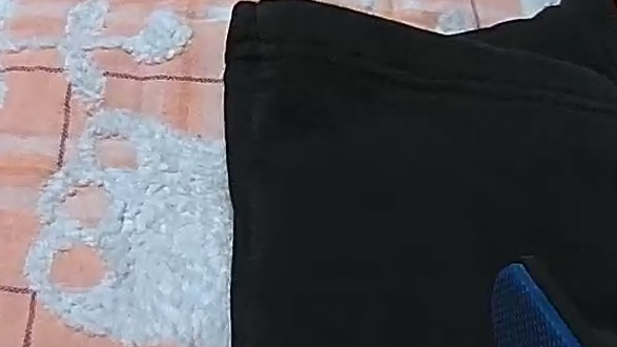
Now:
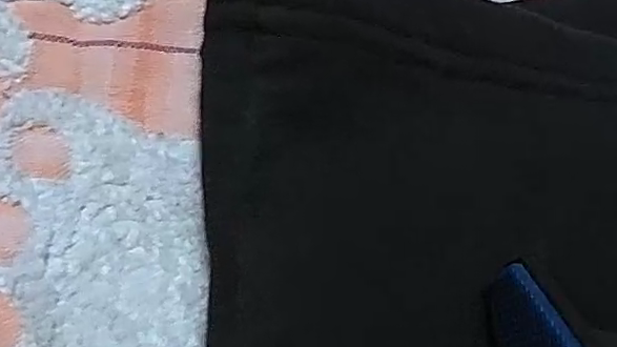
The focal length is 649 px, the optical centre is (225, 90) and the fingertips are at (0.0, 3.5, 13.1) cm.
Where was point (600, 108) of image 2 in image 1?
[521, 105]
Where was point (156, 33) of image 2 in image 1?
[193, 69]
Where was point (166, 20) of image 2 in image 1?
[200, 60]
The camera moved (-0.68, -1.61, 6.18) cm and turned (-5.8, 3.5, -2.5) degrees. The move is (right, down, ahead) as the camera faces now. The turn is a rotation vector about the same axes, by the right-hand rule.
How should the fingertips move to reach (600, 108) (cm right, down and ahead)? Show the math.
In image 1: (521, 105)
Lens distortion: too large to triangulate
Depth by eye ≈ 13.9 cm
Right of the camera ≈ 9.2 cm
Down from the camera ≈ 0.4 cm
Offset = (right, down, depth) - fingertips = (9.2, 0.4, 13.9) - (0.0, 3.5, 13.1) = (9.2, -3.1, 0.8) cm
If I closed now, would that point be between the fingertips? no
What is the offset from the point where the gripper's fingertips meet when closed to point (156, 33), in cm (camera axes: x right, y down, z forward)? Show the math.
In image 1: (193, 69)
Lens distortion: small
Without the rotation = (193, 69) rotated by (5.8, -3.5, 2.5) degrees = (155, 0)
Shift in y = 0 - 33 = -33 px
Pixels from centre = 0 - 90 = -90 px
Depth = (focal length × move down - pixels from centre × move ahead) / shift = (649 × (-1.61) - (-90) × 6.18) / (-33) = (-1044.89 - (-556.2)) / (-33) = -488.69 / (-33) = 14.8 cm
Right of the camera = (x - centre x) × depth / focal length = (156 - 225) × 14.8 / 649 = -1.6 cm
Down from the camera = (y - centre y) × depth / focal length = (33 - 90) × 14.8 / 649 = -1.3 cm
Offset = (right, down, depth) - fingertips = (-1.6, -1.3, 14.8) - (0.0, 3.5, 13.1) = (-1.6, -4.8, 1.7) cm
If I closed now, would that point be between the fingertips? no
